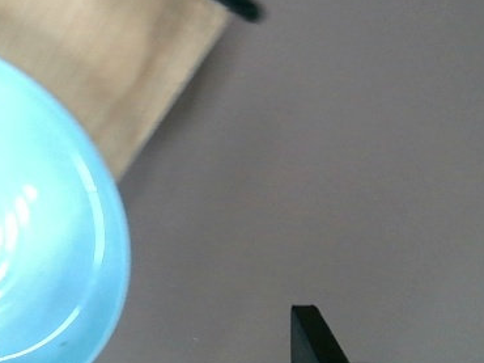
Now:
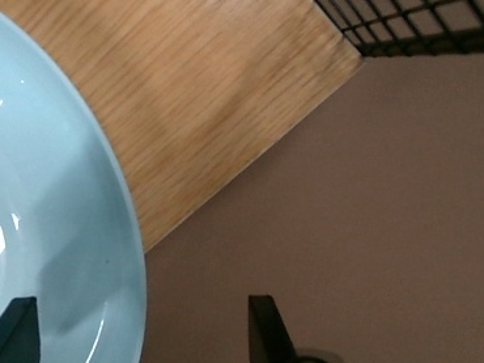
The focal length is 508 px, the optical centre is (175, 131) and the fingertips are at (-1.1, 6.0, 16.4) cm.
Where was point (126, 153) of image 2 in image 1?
[88, 116]
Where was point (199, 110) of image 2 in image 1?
[127, 74]
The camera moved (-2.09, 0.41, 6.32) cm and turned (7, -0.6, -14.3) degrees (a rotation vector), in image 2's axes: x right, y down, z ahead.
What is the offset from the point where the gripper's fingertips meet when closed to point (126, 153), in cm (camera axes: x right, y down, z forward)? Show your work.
Match in image 1: (88, 116)
Lens distortion: small
Without the rotation = (88, 116) rotated by (-7, 0.6, 14.3) degrees = (92, 157)
Parallax in x = 92 − 126 = -34 px
Pixels from centre = 92 − 175 = -83 px
Depth = (focal length × move right − pixels from centre × move ahead) ÷ parallax = (508 × (-2.09) − (-83) × 6.32) ÷ (-34) = (-1061.72 − (-524.56)) ÷ (-34) = -537.16 ÷ (-34) = 15.8 cm
Right of the camera = (x − centre x) × depth ÷ focal length = (126 − 175) × 15.8 ÷ 508 = -1.5 cm
Down from the camera = (y − centre y) × depth ÷ focal length = (153 − 131) × 15.8 ÷ 508 = 0.7 cm
Offset = (right, down, depth) − fingertips = (-1.5, 0.7, 15.8) − (-1.1, 6.0, 16.4) = (-0.4, -5.3, -0.6) cm
Between the fingers? no
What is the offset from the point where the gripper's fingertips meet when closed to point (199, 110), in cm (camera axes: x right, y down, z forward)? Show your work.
Match in image 1: (127, 74)
Lens distortion: small
Without the rotation = (127, 74) rotated by (-7, 0.6, 14.3) degrees = (140, 126)
Parallax in x = 140 − 199 = -59 px
Pixels from centre = 140 − 175 = -35 px
Depth = (focal length × move right − pixels from centre × move ahead) ÷ parallax = (508 × (-2.09) − (-35) × 6.32) ÷ (-59) = (-1061.72 − (-221.2)) ÷ (-59) = -840.52 ÷ (-59) = 14.2 cm
Right of the camera = (x − centre x) × depth ÷ focal length = (199 − 175) × 14.2 ÷ 508 = 0.7 cm
Down from the camera = (y − centre y) × depth ÷ focal length = (110 − 131) × 14.2 ÷ 508 = -0.6 cm
Offset = (right, down, depth) − fingertips = (0.7, -0.6, 14.2) − (-1.1, 6.0, 16.4) = (1.8, -6.6, -2.2) cm
Between the fingers? no
